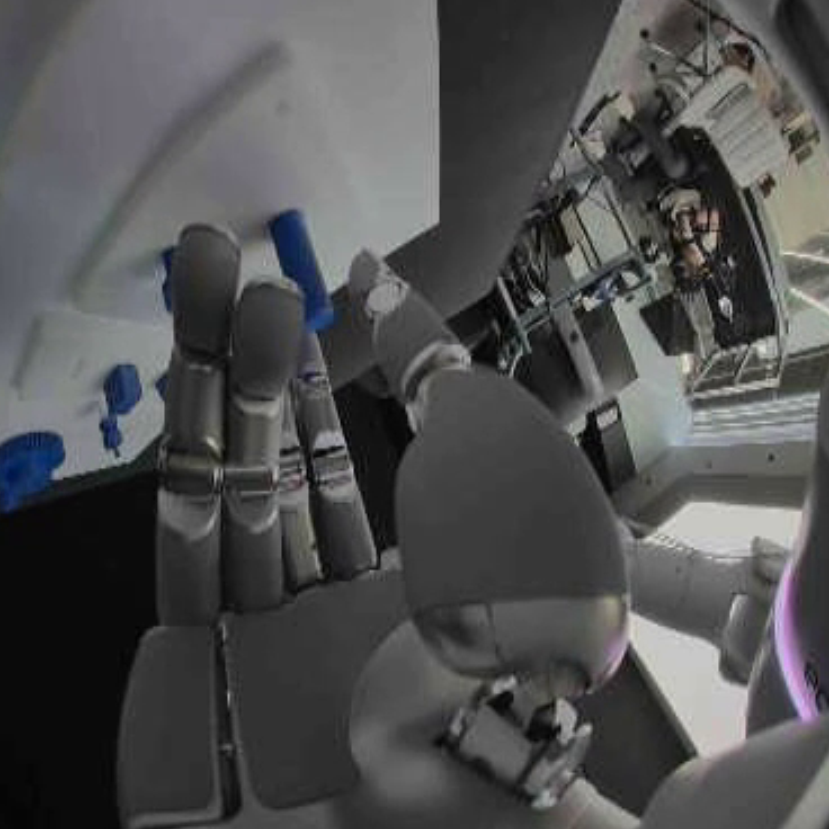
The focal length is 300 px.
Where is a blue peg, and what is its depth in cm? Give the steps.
Location: (298, 264)
Endpoints: (282, 212), (321, 329)
Apparent size = sqrt((321 - 282)^2 + (329 - 212)^2) = 123 px
True size ≈ 4.7 cm
Distance from the camera = focal length * true size / apparent size = 300 * 4.7 / 123 = 11.5 cm
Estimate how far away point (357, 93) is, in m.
0.088
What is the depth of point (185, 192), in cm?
8.4
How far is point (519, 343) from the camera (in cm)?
114.4
